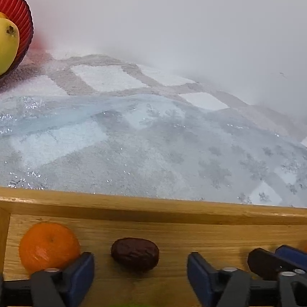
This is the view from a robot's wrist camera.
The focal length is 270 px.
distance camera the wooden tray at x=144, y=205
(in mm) 195 mm
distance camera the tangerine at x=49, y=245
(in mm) 144 mm
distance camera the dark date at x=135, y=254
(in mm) 169 mm
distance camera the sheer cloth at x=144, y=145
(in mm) 277 mm
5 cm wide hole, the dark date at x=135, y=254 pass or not yes
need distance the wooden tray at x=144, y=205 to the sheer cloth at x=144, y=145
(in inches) 3.9 in
